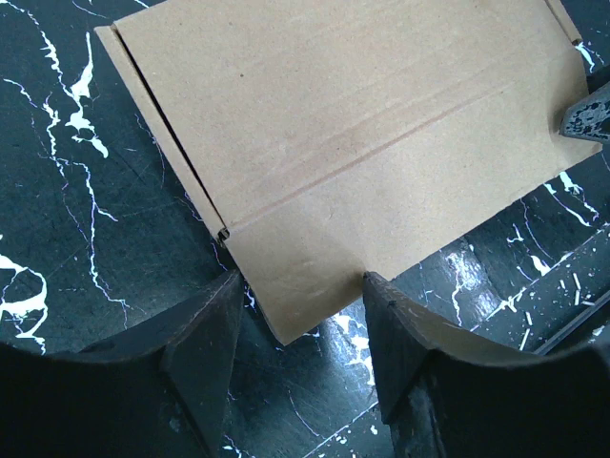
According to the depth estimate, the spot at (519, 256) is 21.0 cm from the camera.
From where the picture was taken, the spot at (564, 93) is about 16.6 cm away.
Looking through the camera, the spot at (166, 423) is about 7.2 cm away.
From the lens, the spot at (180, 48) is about 13.8 cm away.
